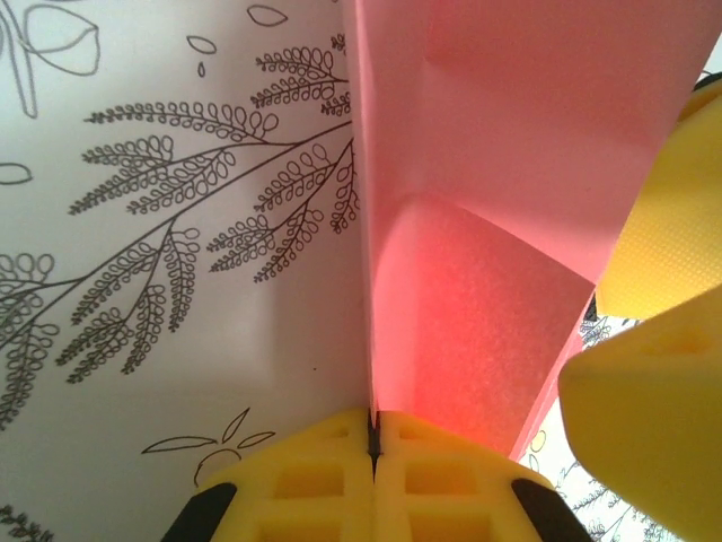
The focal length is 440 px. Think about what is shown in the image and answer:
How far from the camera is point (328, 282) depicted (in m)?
0.088

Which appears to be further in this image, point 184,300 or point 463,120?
point 463,120

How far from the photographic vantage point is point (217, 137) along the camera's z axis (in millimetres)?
74

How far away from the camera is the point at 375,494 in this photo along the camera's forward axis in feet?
0.197

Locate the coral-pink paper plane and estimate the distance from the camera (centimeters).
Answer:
(508, 148), 9.9 centimeters

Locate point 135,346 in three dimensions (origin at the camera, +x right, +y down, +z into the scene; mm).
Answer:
(-37, 12, 71)

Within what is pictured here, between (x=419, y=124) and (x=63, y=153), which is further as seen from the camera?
(x=419, y=124)

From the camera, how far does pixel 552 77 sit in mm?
96

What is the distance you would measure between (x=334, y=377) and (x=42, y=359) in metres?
0.050

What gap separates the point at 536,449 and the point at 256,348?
0.093m

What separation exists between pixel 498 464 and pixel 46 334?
7.0cm

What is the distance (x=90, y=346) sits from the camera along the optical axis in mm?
67

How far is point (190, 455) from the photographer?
0.077 meters

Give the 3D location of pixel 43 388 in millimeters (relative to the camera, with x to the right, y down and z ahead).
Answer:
(-48, 17, 65)

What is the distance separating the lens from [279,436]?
8.5cm

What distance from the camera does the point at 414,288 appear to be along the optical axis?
9.9 centimetres

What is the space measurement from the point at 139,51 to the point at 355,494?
7.3cm
